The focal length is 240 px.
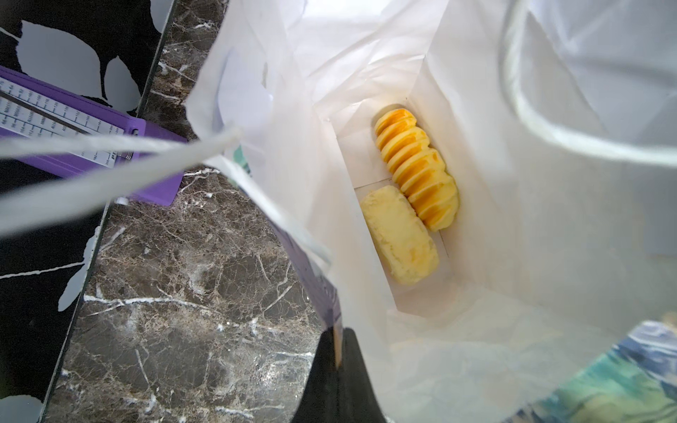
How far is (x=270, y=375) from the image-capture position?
29.5 centimetres

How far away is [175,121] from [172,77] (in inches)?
2.71

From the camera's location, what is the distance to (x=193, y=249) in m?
0.315

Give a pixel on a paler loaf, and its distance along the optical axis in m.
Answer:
[399, 235], 0.245 m

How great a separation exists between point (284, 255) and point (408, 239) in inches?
6.45

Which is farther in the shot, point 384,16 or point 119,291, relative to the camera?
point 119,291

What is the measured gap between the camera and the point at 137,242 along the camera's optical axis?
1.050 ft

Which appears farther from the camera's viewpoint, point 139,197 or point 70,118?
point 139,197

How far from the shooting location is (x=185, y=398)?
0.291 metres

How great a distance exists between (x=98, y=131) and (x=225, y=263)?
18.9 centimetres

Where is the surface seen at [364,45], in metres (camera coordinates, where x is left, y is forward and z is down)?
(-0.023, 0.167, -0.105)

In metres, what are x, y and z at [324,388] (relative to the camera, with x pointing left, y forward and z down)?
(0.002, 0.066, 0.048)

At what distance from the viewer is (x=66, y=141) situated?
21.9 cm

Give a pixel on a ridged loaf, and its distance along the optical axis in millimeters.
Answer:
(418,172), 254 millimeters

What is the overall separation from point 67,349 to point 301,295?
304mm

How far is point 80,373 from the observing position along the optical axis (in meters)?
0.298

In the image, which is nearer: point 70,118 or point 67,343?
point 70,118

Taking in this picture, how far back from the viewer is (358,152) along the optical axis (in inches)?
11.82

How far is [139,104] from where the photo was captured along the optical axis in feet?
1.202
